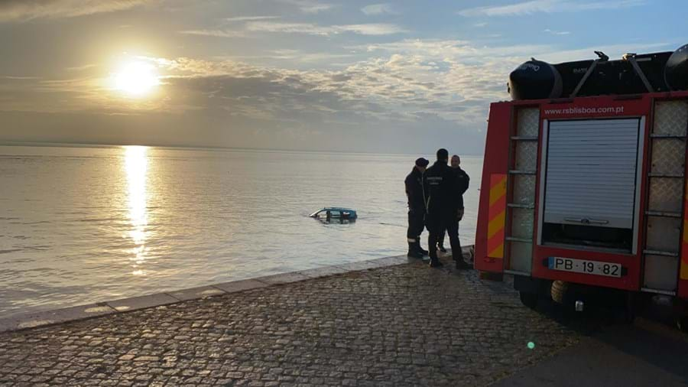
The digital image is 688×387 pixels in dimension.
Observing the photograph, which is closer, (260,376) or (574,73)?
(260,376)

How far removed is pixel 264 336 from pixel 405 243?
1187 centimetres

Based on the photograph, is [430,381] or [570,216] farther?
[570,216]

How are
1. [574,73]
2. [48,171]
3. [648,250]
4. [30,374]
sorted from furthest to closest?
[48,171] > [574,73] > [648,250] > [30,374]

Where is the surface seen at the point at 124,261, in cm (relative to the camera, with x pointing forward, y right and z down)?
(1309, -523, 163)

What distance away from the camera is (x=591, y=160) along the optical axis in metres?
5.92

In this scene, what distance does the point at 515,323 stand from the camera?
21.5 feet

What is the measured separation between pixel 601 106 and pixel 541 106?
627 mm

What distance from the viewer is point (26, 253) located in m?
14.4

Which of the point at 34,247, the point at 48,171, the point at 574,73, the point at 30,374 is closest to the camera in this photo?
the point at 30,374

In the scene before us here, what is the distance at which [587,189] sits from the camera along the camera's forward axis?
595 cm

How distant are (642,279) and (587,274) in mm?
528

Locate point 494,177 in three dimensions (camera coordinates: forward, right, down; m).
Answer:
(6.52, 1.78, -0.19)

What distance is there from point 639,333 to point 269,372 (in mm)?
4375

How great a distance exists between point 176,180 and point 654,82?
51.1 metres

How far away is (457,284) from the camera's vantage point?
27.8ft

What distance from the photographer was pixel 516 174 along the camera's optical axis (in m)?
6.45

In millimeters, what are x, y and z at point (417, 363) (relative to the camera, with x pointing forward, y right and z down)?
(5176, 695, 1602)

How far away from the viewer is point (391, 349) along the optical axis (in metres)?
5.53

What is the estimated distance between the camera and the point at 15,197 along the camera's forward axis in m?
30.8

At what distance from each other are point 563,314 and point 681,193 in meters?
2.27

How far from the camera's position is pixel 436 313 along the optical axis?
6.83 metres

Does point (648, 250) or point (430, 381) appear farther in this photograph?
point (648, 250)
